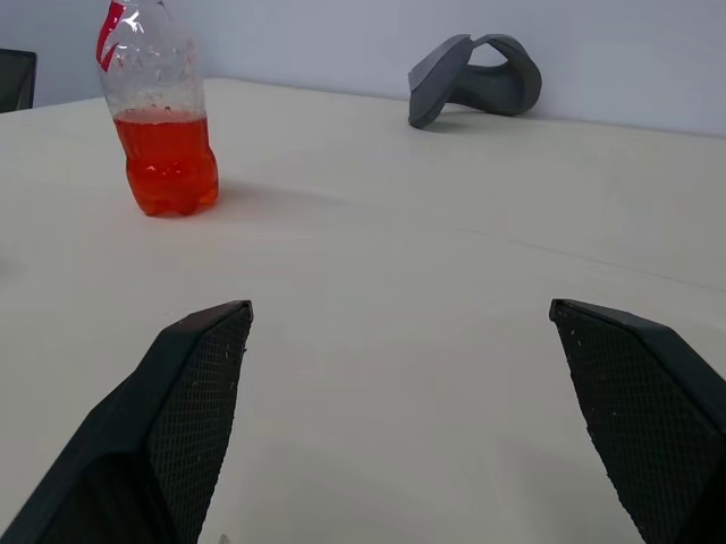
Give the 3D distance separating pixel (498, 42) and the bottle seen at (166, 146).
Around 42.0 cm
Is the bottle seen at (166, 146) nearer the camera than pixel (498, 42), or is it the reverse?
The bottle seen at (166, 146)
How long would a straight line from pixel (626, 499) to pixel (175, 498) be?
Around 7.5 cm
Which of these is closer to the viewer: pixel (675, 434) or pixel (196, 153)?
Pixel (675, 434)
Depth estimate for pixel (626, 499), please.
Around 7.8 cm
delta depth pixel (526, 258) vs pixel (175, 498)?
Around 20.6 cm
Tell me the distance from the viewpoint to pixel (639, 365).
Around 7.2 cm
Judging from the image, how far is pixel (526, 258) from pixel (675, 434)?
Around 21.5 cm
